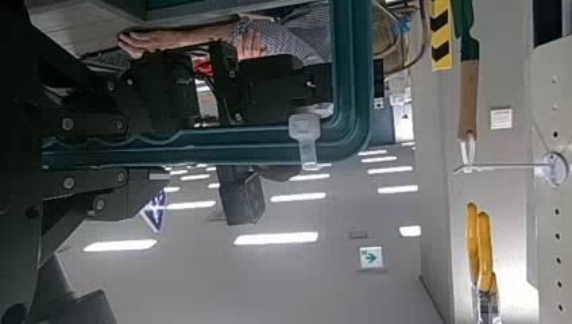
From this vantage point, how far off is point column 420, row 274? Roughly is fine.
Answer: 267 centimetres
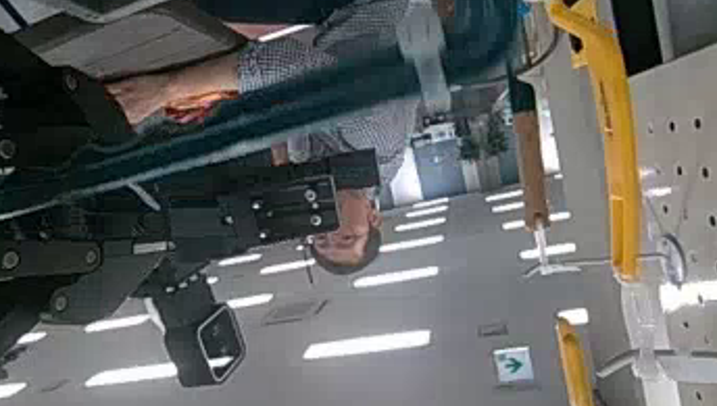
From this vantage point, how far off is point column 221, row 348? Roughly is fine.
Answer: 31 centimetres
